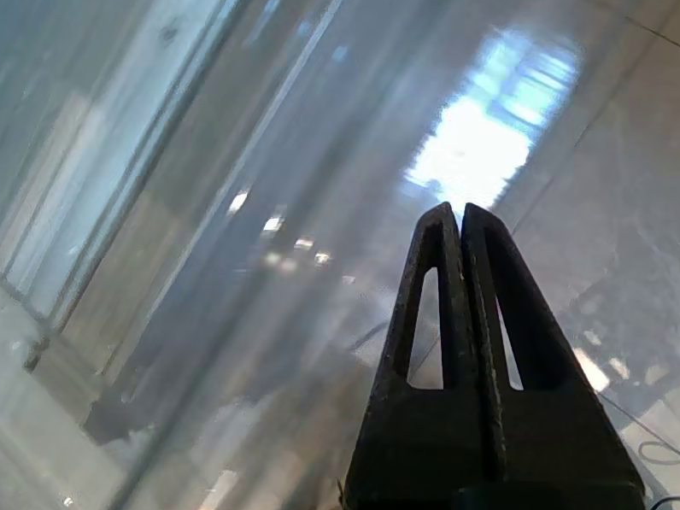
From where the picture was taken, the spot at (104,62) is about 14 inches away.
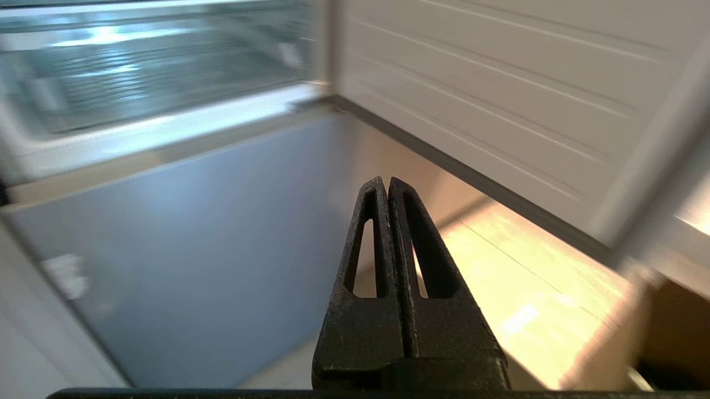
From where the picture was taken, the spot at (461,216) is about 63 inches away.
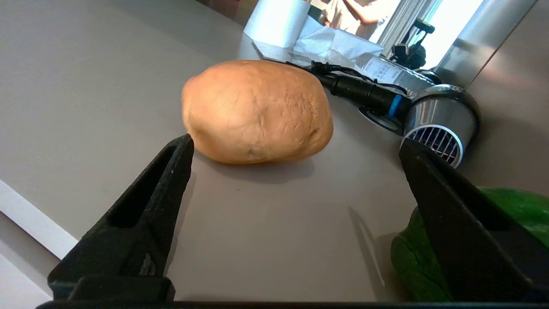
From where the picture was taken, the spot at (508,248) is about 3 inches away.
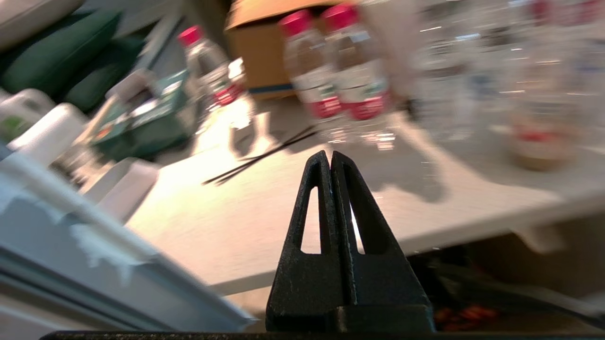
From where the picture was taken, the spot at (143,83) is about 28 inches away.
